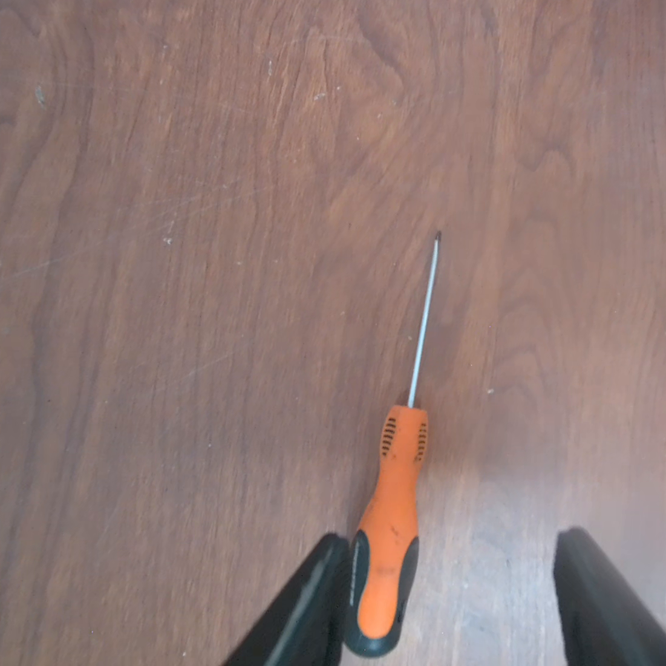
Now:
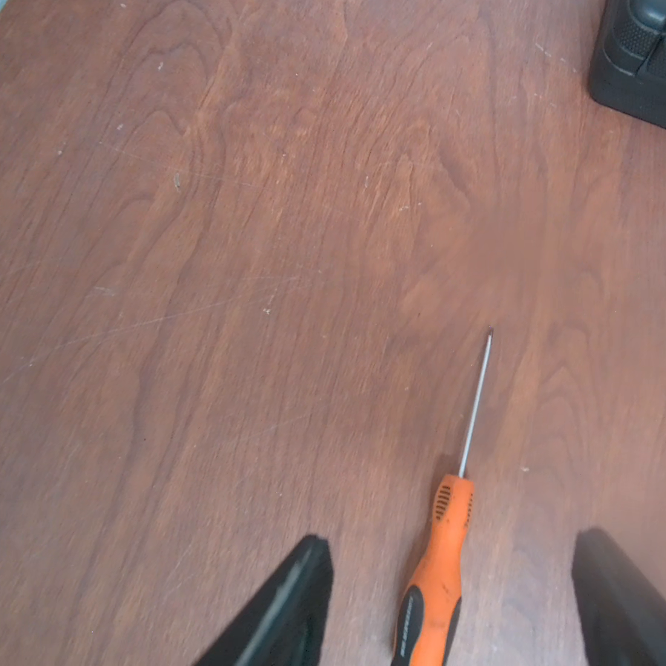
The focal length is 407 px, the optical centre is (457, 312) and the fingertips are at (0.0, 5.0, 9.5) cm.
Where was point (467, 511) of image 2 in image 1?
[418, 443]
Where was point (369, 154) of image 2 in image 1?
[270, 32]
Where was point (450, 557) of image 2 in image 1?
[400, 495]
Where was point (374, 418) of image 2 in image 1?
[308, 350]
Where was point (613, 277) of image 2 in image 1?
[587, 152]
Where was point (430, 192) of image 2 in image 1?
[351, 71]
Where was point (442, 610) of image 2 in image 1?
[391, 554]
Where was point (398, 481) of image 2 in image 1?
[342, 417]
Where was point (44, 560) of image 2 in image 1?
out of view
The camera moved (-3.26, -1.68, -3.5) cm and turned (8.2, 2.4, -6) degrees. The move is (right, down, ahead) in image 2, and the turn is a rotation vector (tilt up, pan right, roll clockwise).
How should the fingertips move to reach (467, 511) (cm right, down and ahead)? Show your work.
In image 1: (418, 443)
Lens distortion: small
Corrected for the turn = (418, 443) rotated by (-8.2, -2.4, 6) degrees = (380, 506)
Shift in x = 380 − 467 = -87 px
Pixels from centre = 380 − 457 = -77 px
Depth = (focal length × move right − pixels from centre × move ahead) / shift = (407 × (-3.26) − (-77) × (-3.5)) / (-87) = (-1326.82 − 269.5) / (-87) = -1596.32 / (-87) = 18.3 cm
Right of the camera ≈ 0.5 cm
Down from the camera ≈ 8.4 cm
Offset = (right, down, depth) − fingertips = (0.5, 8.4, 18.3) − (0.0, 5.0, 9.5) = (0.5, 3.4, 8.8) cm
Would the fingertips close on that exact spot? no
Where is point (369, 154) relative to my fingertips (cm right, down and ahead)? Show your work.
In image 1: (270, 32)
Lens distortion: small
Corrected for the turn = (270, 32) rotated by (-8.2, -2.4, 6) degrees = (292, 90)
Shift in x = 292 − 369 = -77 px
Pixels from centre = 292 − 457 = -165 px
Depth = (focal length × move right − pixels from centre × move ahead) / shift = (407 × (-3.26) − (-165) × (-3.5)) / (-77) = (-1326.82 − 577.5) / (-77) = -1904.32 / (-77) = 24.7 cm
Right of the camera ≈ -5.3 cm
Down from the camera ≈ -9.0 cm
Offset = (right, down, depth) − fingertips = (-5.3, -9.0, 24.7) − (0.0, 5.0, 9.5) = (-5.3, -14.0, 15.2) cm
Would the fingertips close on that exact spot? no
